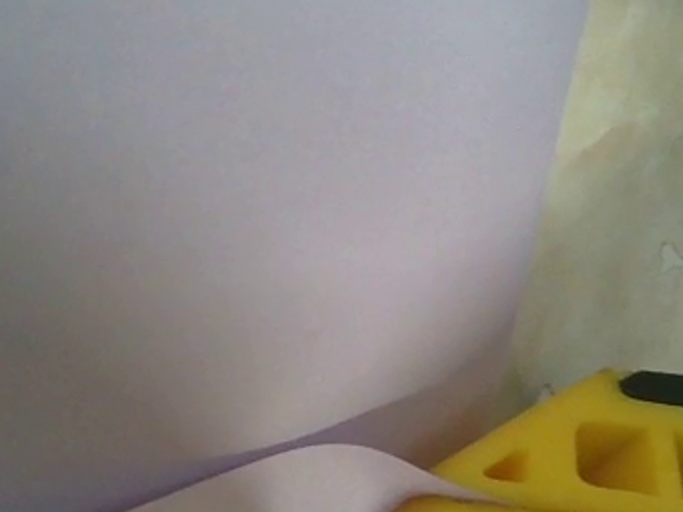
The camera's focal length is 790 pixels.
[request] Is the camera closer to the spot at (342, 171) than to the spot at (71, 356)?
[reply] no
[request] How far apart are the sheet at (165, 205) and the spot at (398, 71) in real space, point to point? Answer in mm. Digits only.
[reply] 36
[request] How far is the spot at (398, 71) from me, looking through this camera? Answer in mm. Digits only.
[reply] 95
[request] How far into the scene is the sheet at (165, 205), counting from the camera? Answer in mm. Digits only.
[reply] 73
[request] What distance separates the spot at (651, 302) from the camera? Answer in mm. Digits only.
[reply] 175
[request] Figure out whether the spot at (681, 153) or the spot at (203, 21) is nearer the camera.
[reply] spot at (203, 21)
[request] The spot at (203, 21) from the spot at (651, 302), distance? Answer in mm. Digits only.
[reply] 133
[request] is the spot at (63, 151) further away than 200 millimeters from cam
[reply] no
